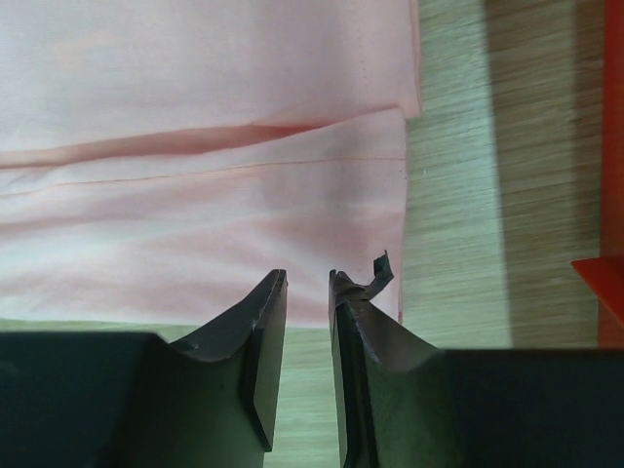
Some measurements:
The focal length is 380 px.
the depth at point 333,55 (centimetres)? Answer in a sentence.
Relative to the camera, point 333,55 sits at a depth of 14.5 cm.
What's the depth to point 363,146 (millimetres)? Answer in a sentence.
Looking through the camera, point 363,146 is about 157 mm away.
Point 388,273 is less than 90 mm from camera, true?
no
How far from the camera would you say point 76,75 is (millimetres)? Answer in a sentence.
The distance from the camera to point 76,75 is 164 mm.
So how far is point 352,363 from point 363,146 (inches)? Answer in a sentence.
The distance separating point 352,363 and point 363,146 is roughly 4.0 in.
